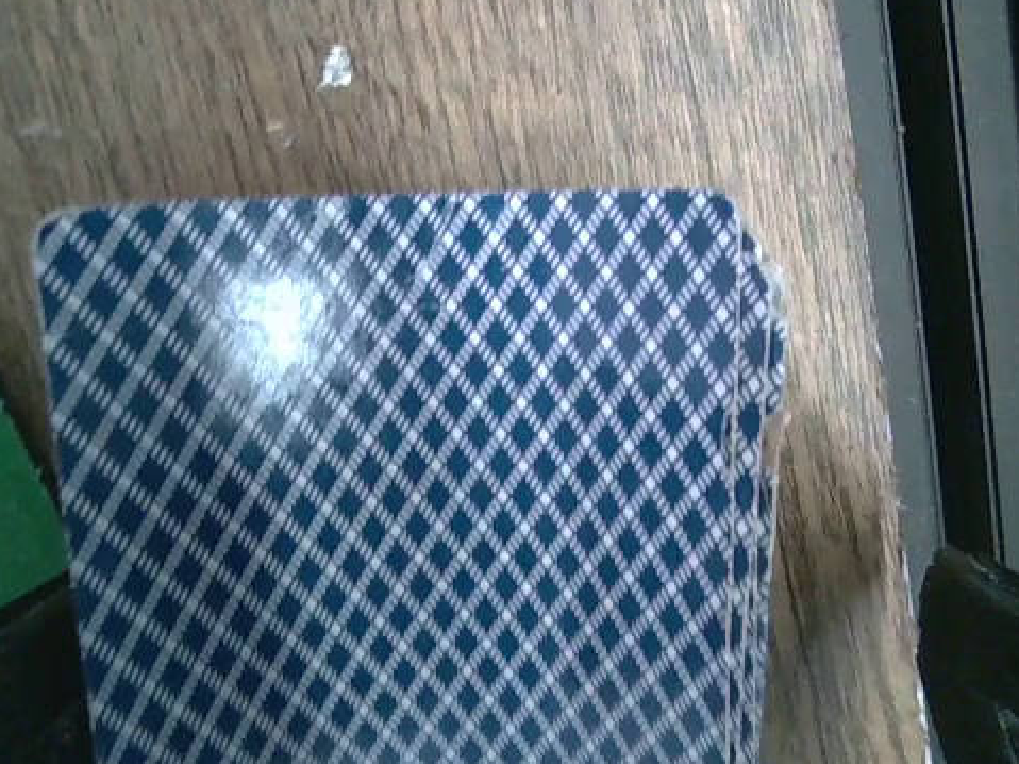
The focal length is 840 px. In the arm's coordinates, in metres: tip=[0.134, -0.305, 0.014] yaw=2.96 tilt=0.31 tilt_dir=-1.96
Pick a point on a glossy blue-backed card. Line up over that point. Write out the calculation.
Glossy blue-backed card: pixel (420, 488)
Where the gripper would land: (535, 606)
Error right in the picture ≈ -0.011 m
Error up in the picture ≈ 0.021 m
Picture right, in the arm's axes = (cos(yaw), sin(yaw)) = (cos(2.96), sin(2.96)) = (-0.984, 0.181)
Picture up, in the arm's axes = (-sin(yaw), cos(yaw)) = (-0.181, -0.984)
Move = error right * picture right + error up * picture up = -0.011 * (-0.984, 0.181) + 0.021 * (-0.181, -0.984) = (0.007, -0.023) m
Target = tip + move = (0.134, -0.305) + (0.007, -0.023) = (0.141, -0.328) m
Length of the move = sqrt(0.007^2 + (-0.023)^2) = 0.024 m
Lined up already (within 0.02 m)? 0.024 >= 0.02, so no
